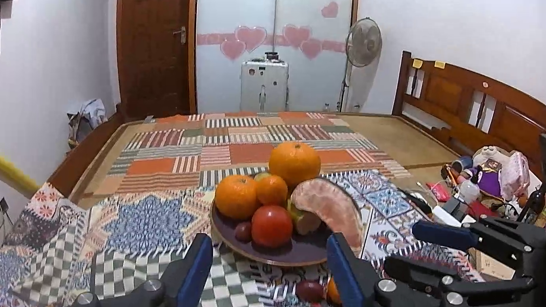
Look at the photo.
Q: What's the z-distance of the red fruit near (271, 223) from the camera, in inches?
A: 10 inches
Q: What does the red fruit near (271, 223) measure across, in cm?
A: 4 centimetres
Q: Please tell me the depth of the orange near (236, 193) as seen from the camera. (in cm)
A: 29 centimetres
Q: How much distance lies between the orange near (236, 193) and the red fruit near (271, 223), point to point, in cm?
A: 6 centimetres
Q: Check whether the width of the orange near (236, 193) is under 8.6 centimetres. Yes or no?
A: yes
